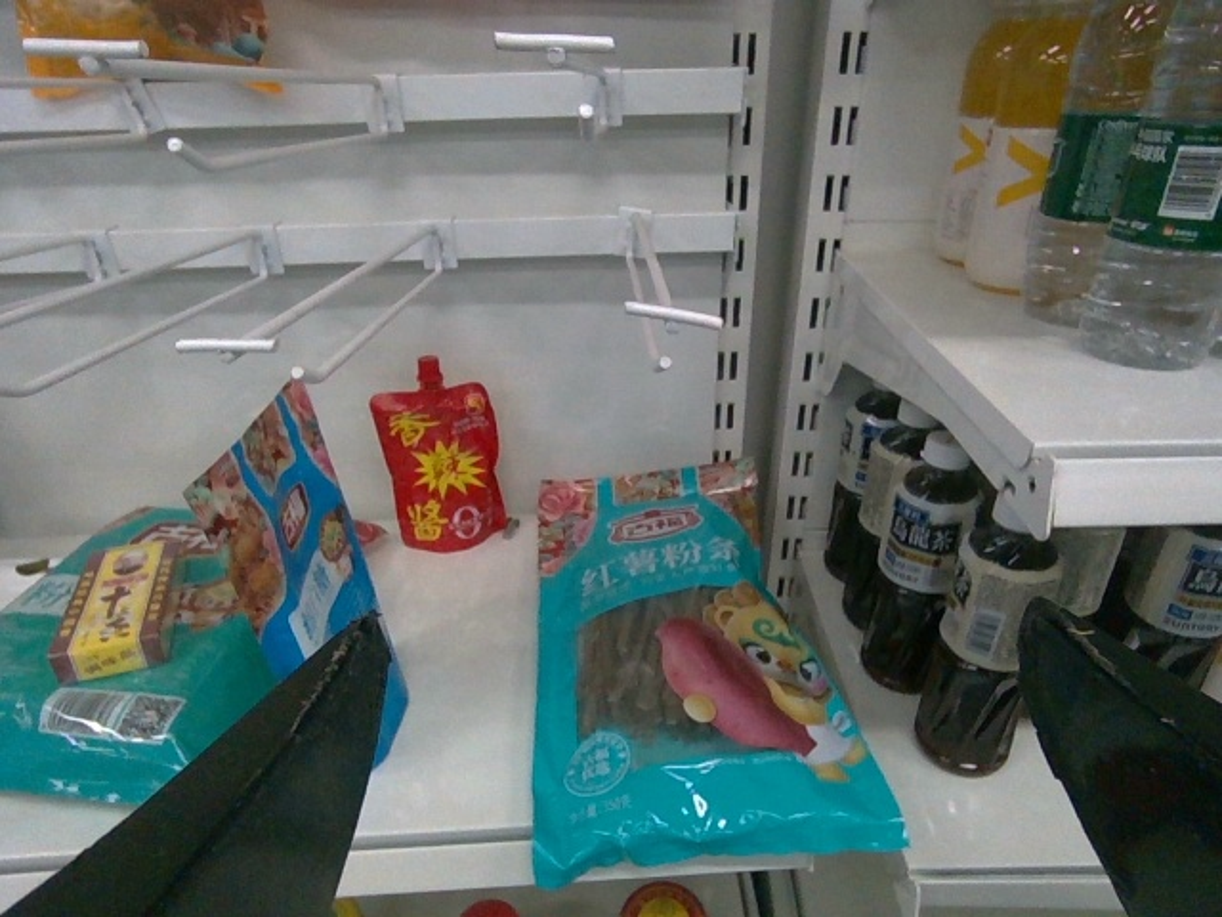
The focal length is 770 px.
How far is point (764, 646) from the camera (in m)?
0.508
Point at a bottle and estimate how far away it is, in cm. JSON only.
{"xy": [1152, 300], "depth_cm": 38.1}
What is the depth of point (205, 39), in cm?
47.7
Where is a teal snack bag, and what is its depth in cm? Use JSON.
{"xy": [697, 734], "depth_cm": 44.0}
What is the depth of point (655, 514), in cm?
64.9
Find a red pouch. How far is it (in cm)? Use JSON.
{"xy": [440, 440], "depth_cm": 63.5}
